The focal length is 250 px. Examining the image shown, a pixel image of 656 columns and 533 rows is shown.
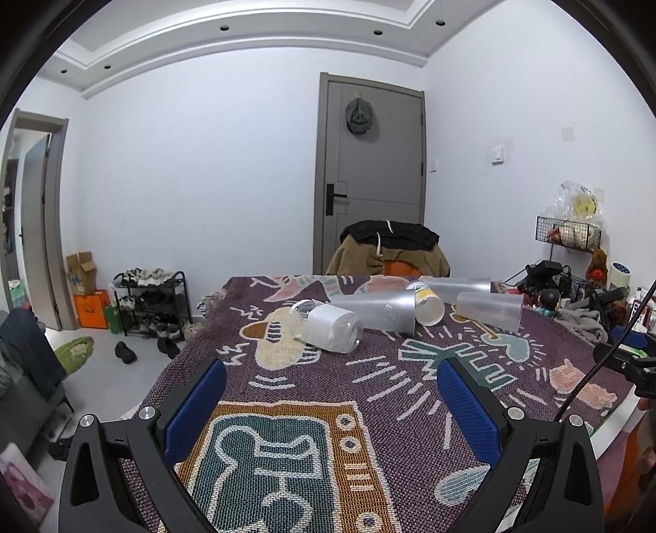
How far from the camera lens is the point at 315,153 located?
167.0 cm

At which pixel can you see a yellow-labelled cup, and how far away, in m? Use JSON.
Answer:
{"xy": [429, 304], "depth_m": 0.461}

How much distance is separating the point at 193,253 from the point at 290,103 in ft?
4.46

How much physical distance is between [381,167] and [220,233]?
1318 millimetres

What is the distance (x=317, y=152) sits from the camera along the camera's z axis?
5.468 ft

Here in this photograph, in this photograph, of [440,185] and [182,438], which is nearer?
[182,438]

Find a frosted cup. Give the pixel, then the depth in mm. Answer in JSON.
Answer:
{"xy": [375, 312], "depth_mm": 430}

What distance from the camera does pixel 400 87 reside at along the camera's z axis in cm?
156.8

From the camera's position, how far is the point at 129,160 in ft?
4.53

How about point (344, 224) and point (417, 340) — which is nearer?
point (417, 340)

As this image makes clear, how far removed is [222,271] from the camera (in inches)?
71.26

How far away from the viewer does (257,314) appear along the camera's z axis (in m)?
0.49

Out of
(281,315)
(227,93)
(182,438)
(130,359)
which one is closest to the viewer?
(182,438)

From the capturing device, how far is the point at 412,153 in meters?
1.77

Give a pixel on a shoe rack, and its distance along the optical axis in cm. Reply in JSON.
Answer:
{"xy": [152, 299], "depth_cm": 160.1}

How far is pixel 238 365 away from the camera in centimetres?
32.9

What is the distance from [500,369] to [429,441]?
201mm

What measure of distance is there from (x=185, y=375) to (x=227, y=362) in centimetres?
8.1

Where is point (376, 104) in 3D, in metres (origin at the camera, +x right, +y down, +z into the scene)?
(0.366, -1.421, 1.601)

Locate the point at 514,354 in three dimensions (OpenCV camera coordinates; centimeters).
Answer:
(32.9, 12.5, 35.1)

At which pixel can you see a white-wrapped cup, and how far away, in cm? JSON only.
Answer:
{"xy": [333, 330], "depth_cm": 35.9}
